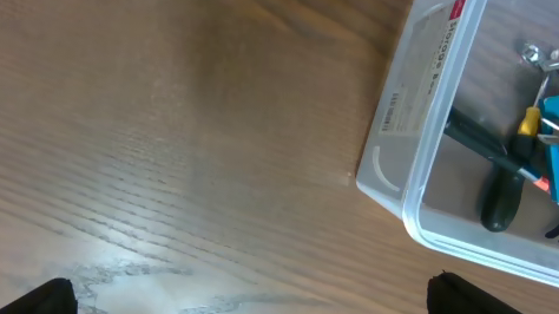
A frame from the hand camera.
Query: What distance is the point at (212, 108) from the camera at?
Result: 26.3 cm.
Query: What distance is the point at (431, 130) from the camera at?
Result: 19.0 cm.
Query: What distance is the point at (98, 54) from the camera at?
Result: 24.5 cm.
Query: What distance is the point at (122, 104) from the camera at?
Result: 25.1 cm.
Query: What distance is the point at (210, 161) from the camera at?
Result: 26.6 cm.
